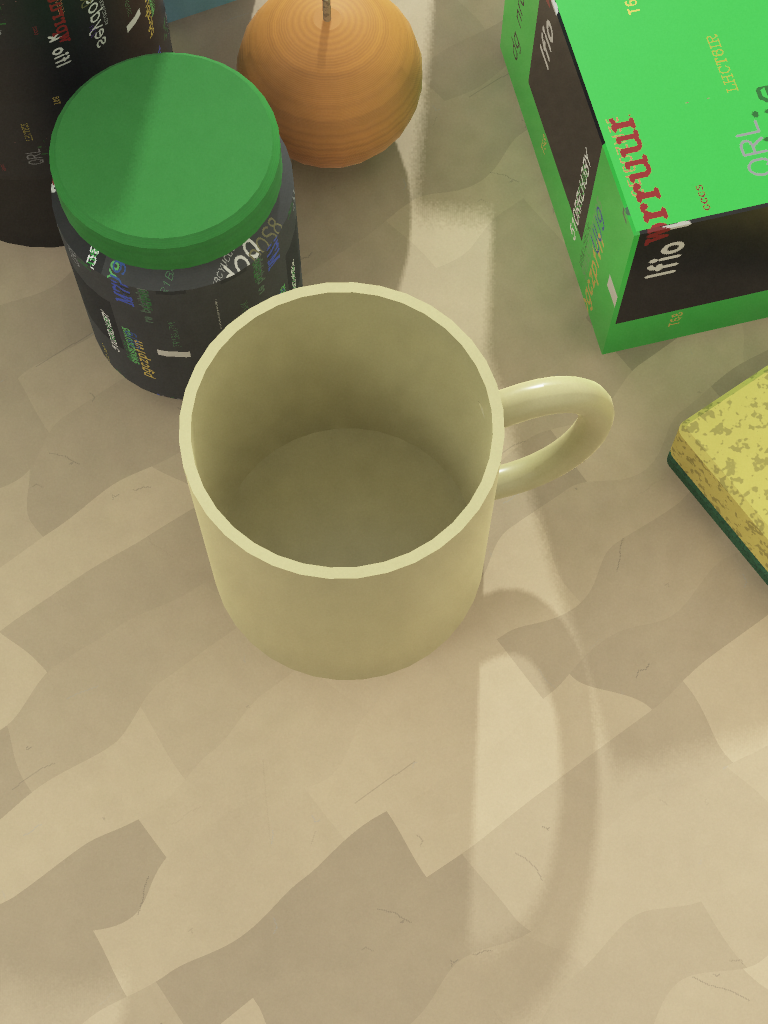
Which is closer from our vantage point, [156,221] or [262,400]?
[156,221]

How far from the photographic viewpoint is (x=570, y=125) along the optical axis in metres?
0.51

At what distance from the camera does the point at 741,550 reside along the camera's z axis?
0.51 metres

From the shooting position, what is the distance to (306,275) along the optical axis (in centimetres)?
54.5

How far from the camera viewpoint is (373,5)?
52.1cm

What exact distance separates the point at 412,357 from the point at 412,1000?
0.580 feet

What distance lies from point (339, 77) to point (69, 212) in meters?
0.11

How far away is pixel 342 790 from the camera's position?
1.584ft

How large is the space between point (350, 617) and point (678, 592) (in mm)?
117

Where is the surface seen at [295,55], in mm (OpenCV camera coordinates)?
(-27, -139, 513)

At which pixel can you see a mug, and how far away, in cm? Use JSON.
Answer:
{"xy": [359, 472], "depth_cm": 51.5}

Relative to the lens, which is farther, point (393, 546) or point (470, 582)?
point (393, 546)

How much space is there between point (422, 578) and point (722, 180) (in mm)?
146

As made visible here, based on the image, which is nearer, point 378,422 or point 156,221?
point 156,221

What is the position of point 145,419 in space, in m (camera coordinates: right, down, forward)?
(-0.075, -0.029, 0.526)

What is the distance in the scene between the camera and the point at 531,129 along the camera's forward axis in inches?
21.99

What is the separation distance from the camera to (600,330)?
0.53 meters

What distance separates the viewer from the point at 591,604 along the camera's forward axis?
50.4 cm
